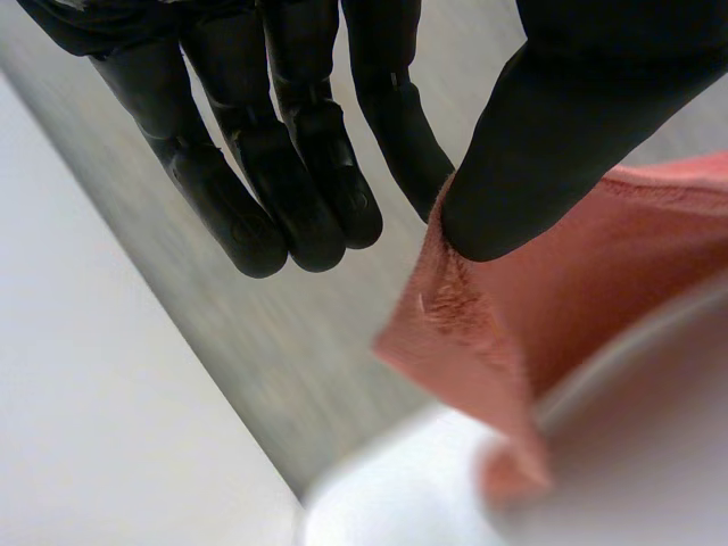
Looking at this photo, would you say point x=133, y=348 is nearer to the camera than point x=176, y=328? (yes/no)
Yes
How much farther away does point x=213, y=350 sit than point x=445, y=455 (metres)?
0.081 m
depth from camera for point x=114, y=319
(Unit: metres)
0.433 m
Do you think point x=379, y=523 or point x=380, y=241 is closer to the camera?
Point x=379, y=523
Estimate the real-world distance between point x=133, y=348 and point x=114, y=319. (Unit: metres)
0.034 m
